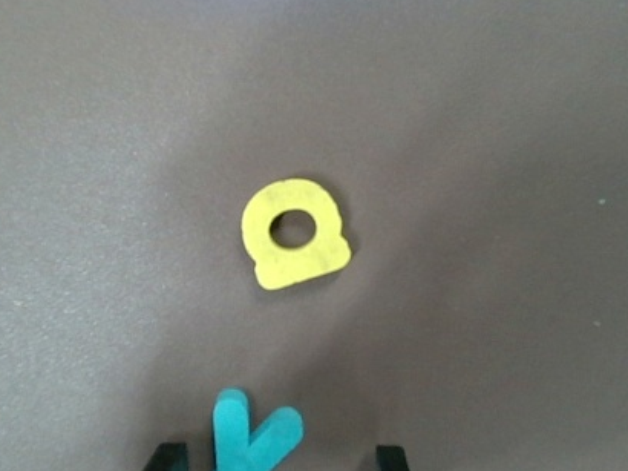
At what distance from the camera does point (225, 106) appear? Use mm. About 152mm
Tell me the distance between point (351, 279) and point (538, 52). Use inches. About 3.0in
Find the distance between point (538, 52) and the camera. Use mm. About 153mm
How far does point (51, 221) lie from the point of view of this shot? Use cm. About 15.2cm
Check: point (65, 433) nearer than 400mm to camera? Yes
